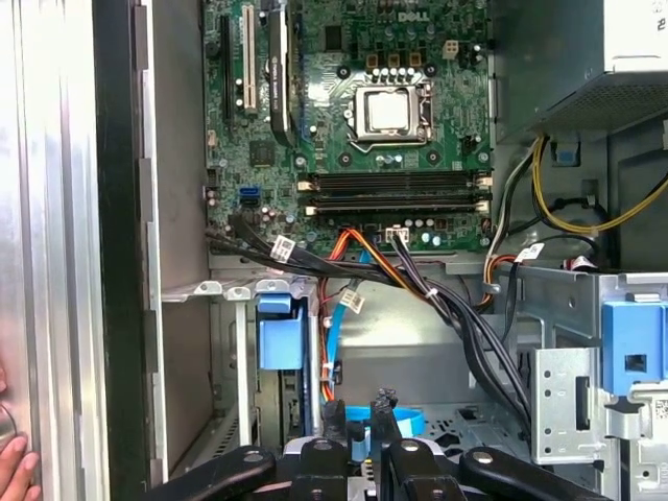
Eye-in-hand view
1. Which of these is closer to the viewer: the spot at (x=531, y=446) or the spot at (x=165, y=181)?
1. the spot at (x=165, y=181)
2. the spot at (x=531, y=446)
2
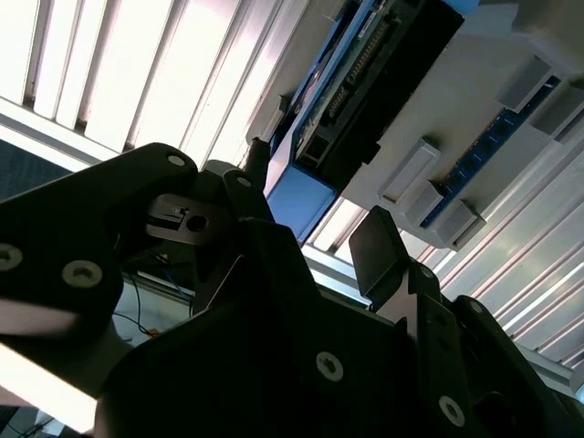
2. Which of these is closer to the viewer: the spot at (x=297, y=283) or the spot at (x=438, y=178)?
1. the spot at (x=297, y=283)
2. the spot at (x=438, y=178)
1
